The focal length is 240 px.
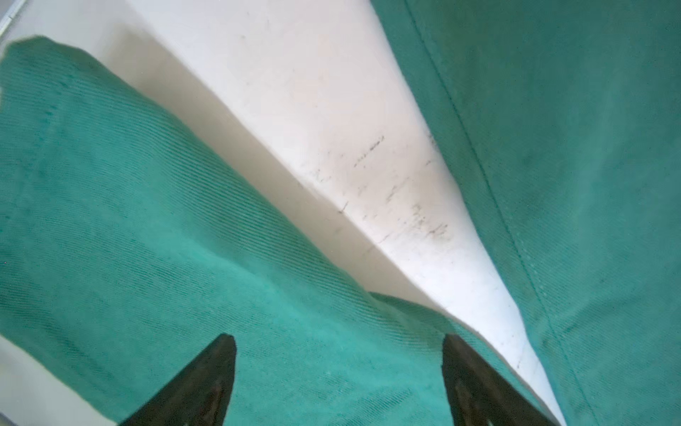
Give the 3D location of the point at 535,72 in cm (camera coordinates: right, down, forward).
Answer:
(9.0, -6.0, 10.9)

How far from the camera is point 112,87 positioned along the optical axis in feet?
0.299

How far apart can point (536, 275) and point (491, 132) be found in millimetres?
77

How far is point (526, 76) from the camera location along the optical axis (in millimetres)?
109

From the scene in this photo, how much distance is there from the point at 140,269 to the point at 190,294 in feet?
0.097

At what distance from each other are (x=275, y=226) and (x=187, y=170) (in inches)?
1.69

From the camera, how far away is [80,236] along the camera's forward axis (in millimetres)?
127

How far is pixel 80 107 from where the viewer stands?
92mm

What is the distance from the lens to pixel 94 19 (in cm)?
10.8

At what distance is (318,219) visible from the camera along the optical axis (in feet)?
0.419

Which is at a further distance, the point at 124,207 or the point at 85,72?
the point at 124,207

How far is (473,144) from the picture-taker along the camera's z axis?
11.6 cm

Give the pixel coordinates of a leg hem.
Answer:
(26, 55)

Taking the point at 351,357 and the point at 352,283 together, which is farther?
the point at 351,357

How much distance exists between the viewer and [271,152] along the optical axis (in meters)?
0.120

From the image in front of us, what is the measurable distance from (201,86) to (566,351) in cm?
24.3

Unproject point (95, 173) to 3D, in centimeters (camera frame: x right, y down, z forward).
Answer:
(-11.7, -1.7, 11.3)
